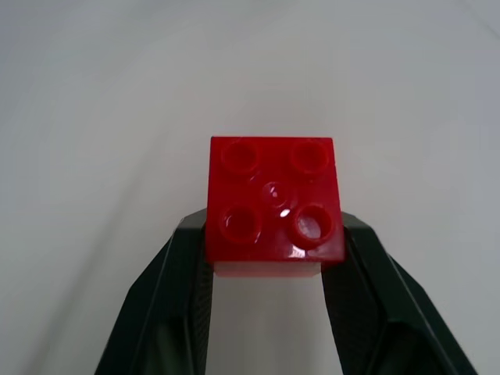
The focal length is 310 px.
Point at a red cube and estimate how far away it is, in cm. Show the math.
Pixel: (275, 219)
Edges: (208, 206), (339, 206)
Apparent size = 339 − 208 = 131 px
Actual size ≈ 3.1 cm
Distance from the camera = focal length × actual size / apparent size = 310 × 3.1 / 131 = 7.3 cm
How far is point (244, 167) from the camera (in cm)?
7.7
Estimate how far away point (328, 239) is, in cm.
6.9
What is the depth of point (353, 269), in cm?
6.6
